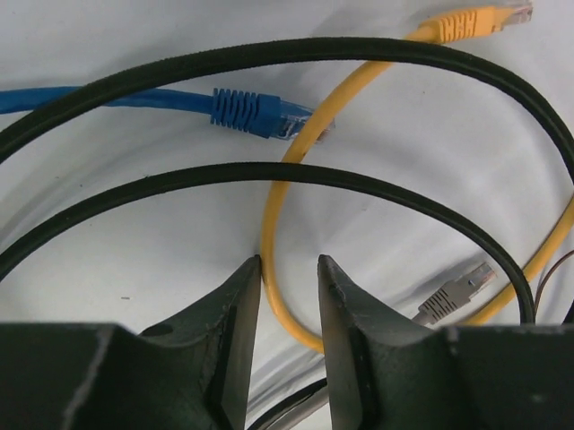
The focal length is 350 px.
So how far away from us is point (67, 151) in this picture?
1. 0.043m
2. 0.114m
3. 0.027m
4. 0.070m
2
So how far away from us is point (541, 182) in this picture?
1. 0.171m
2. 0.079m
1
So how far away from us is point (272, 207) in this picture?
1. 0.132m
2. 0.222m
1
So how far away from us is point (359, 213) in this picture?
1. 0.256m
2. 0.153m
2
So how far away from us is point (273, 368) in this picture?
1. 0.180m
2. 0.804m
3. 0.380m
1
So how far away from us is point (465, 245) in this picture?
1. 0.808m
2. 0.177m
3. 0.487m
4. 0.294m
2
